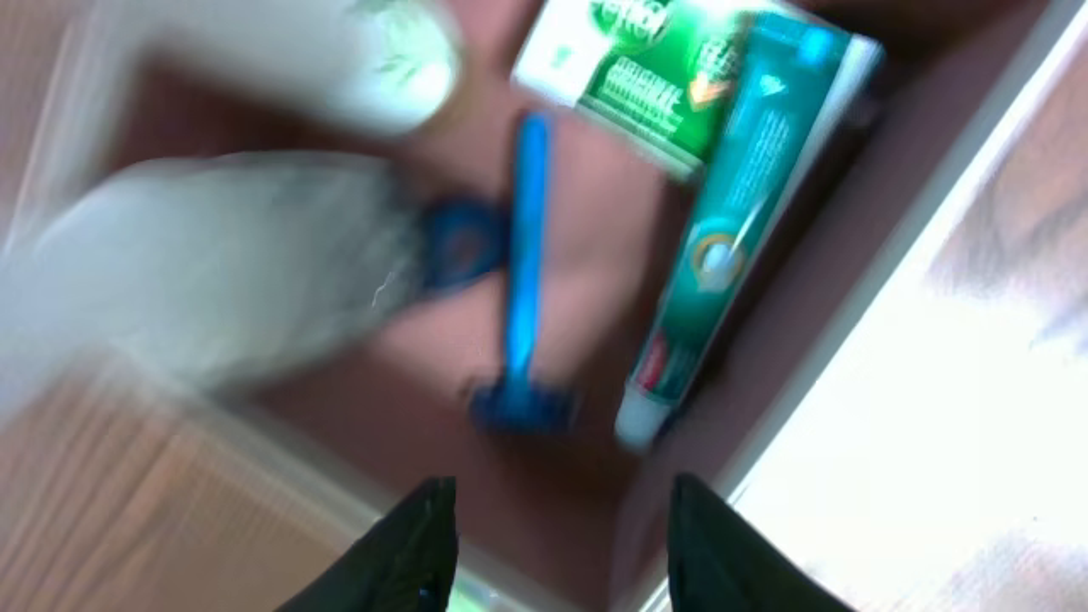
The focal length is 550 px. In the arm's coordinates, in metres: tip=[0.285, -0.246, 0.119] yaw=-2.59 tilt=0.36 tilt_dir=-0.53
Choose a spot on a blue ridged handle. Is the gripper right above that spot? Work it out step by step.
Blue ridged handle: pixel (534, 138)
Going straight down, the gripper lands at: (602, 348)
Error right in the image ≈ -0.027 m
Error up in the image ≈ 0.080 m
Image right, in the arm's axes = (cos(yaw), sin(yaw)) = (cos(-2.59), sin(-2.59)) = (-0.852, -0.524)
Image up, in the arm's axes = (-sin(yaw), cos(yaw)) = (0.524, -0.852)
Move = error right · image right + error up · image up = -0.027 · (-0.852, -0.524) + 0.080 · (0.524, -0.852) = (0.065, -0.054) m
Target = tip + move = (0.285, -0.246) + (0.065, -0.054) = (0.350, -0.300) m
Distance to move = √(0.065² + (-0.054)²) = 0.085 m
Lined up (within 0.02 m)? 0.085 ≥ 0.02, so no
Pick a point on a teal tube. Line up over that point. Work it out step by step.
Teal tube: pixel (794, 53)
Going straight down, the gripper lands at: (602, 348)
Error right in the image ≈ 0.061 m
Error up in the image ≈ 0.103 m
Image right, in the arm's axes = (cos(yaw), sin(yaw)) = (cos(-2.59), sin(-2.59)) = (-0.852, -0.524)
Image up, in the arm's axes = (-sin(yaw), cos(yaw)) = (0.524, -0.852)
Move = error right · image right + error up · image up = 0.061 · (-0.852, -0.524) + 0.103 · (0.524, -0.852) = (0.002, -0.120) m
Target = tip + move = (0.285, -0.246) + (0.002, -0.120) = (0.287, -0.366) m
Distance to move = √(0.002² + (-0.120)²) = 0.120 m
Lined up before the move (within 0.02 m)? 0.120 ≥ 0.02, so no
